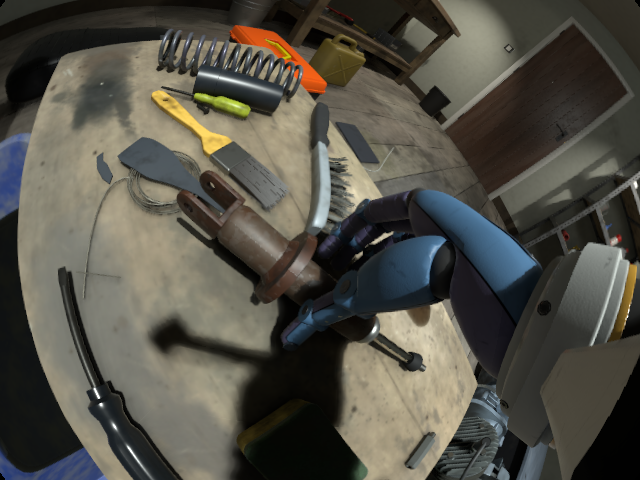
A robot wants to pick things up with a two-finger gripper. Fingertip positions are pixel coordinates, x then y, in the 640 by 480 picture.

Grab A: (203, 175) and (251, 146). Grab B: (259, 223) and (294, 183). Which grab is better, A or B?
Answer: A

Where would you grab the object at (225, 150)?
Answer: [[202, 172], [242, 141]]

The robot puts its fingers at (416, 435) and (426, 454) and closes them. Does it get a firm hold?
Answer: Yes

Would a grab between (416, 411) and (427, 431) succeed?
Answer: No

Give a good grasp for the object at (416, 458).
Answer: [[401, 474], [433, 424]]

